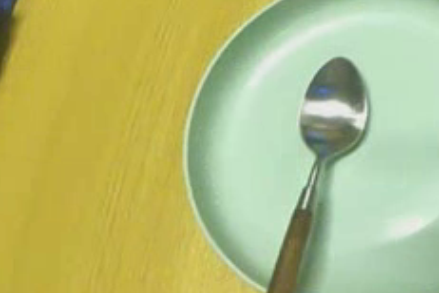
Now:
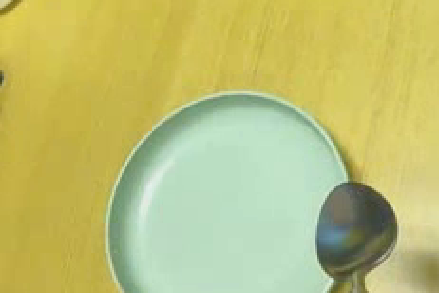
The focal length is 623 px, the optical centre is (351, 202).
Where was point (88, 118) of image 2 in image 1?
[146, 19]
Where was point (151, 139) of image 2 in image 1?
[242, 37]
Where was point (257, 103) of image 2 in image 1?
out of view
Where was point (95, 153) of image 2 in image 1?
[157, 59]
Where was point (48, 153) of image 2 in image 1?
[88, 63]
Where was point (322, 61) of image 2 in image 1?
out of view
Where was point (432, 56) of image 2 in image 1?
out of view
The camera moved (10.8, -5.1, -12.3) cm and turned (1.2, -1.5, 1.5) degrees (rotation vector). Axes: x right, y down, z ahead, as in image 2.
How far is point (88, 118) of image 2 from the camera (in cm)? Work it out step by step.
In image 1: (146, 19)
Lens distortion: too large to triangulate
Depth ≈ 55.5 cm
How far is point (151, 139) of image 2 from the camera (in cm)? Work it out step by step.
In image 1: (242, 37)
Lens distortion: too large to triangulate
Depth ≈ 48.8 cm
